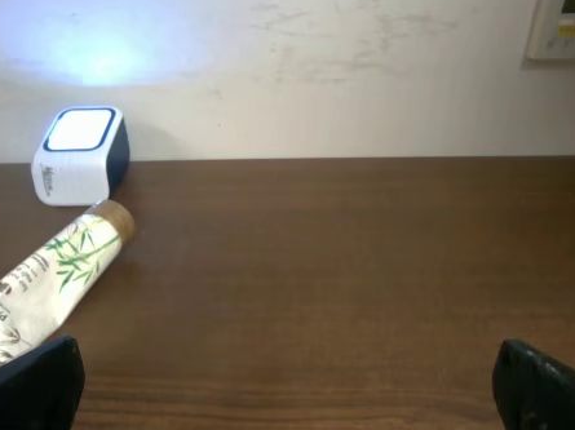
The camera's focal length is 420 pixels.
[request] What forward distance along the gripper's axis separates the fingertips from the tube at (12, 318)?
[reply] About 158 mm, forward only.
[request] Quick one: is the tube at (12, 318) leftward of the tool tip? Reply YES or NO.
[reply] YES
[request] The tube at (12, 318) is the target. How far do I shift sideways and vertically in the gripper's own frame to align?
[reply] It's 192 mm left and 121 mm down in the gripper's frame.
